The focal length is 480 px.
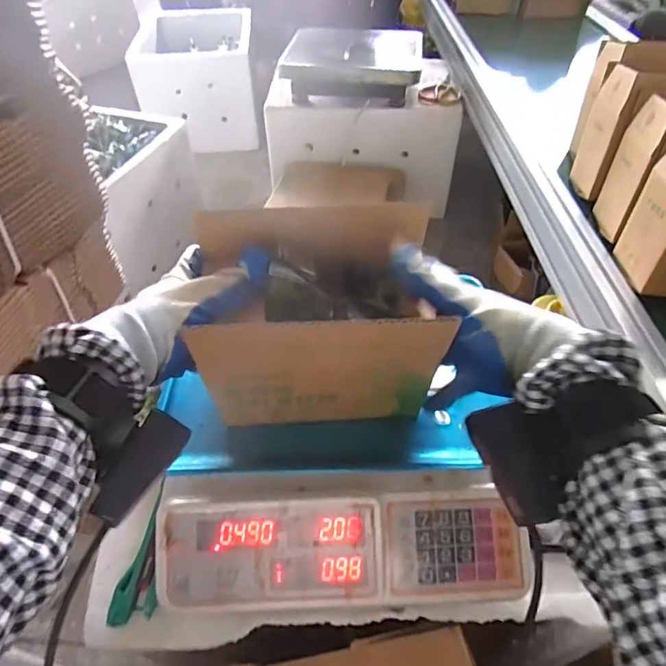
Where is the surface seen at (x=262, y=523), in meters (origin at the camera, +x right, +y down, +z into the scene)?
(-0.061, 0.166, 0.417)

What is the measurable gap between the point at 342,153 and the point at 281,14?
991 millimetres

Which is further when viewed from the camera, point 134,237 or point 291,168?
point 291,168

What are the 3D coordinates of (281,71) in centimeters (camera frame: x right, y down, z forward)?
(-13.1, -66.2, 120.6)

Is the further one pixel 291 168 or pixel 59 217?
pixel 291 168

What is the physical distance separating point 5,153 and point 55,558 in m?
0.398

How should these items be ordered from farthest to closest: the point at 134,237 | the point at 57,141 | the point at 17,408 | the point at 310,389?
the point at 134,237 → the point at 57,141 → the point at 310,389 → the point at 17,408

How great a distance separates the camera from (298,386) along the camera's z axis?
36.2 cm

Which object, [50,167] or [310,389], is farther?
[50,167]

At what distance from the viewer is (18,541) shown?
0.205 m

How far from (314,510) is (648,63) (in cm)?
75.8

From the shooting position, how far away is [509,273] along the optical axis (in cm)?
111.2

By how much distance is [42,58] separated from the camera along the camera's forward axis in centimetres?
46.0

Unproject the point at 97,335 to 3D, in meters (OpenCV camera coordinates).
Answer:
(-0.137, 0.001, 0.277)

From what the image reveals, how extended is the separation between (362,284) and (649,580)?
0.273 meters

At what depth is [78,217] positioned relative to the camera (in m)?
0.575

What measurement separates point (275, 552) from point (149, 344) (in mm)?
220

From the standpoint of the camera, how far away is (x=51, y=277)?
55.9cm

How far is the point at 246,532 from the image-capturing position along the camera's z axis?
0.416 metres

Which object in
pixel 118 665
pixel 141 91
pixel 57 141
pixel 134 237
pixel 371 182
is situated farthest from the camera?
pixel 141 91

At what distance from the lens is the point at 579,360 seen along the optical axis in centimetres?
25.9

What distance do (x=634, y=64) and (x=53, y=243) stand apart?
824mm

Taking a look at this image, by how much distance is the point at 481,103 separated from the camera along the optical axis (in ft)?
3.437
